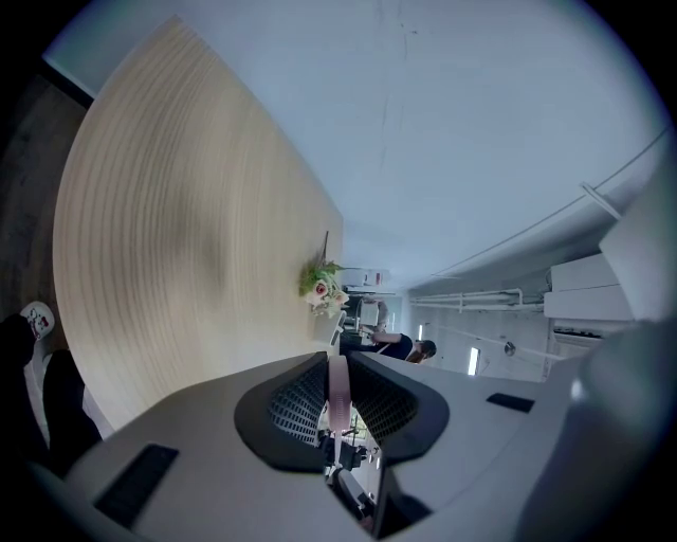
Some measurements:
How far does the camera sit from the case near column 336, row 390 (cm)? Approx. 8.7 cm.
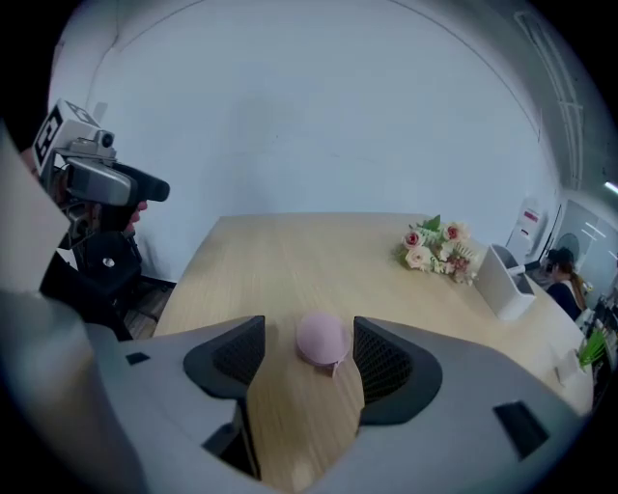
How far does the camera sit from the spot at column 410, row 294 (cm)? Approx. 18.9 cm.
